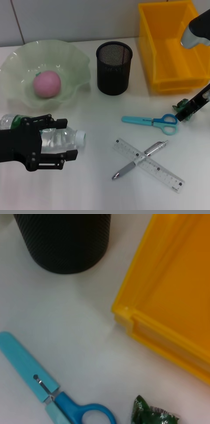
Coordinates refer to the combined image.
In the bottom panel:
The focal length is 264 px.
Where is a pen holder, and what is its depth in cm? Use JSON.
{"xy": [63, 240], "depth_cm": 20.1}
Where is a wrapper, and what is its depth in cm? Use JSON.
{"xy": [150, 413], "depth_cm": 19.0}
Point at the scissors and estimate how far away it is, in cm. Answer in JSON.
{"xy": [50, 389], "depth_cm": 20.7}
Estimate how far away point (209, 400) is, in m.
0.207
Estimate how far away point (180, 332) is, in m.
0.223
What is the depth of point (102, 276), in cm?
24.2
